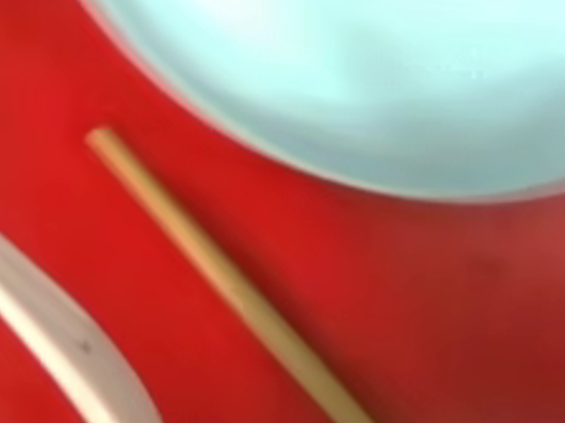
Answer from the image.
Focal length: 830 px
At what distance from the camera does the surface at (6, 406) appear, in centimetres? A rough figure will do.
The surface at (6, 406) sits about 17 centimetres away.
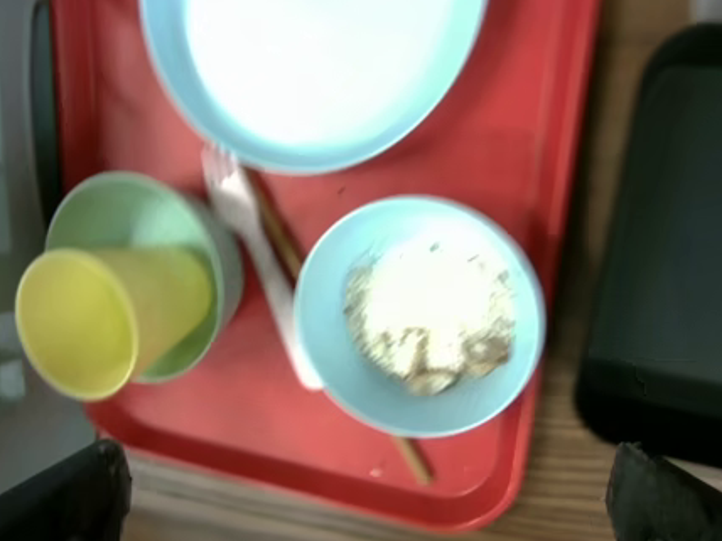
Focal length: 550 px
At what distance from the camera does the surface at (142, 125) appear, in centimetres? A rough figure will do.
The surface at (142, 125) sits about 34 centimetres away.
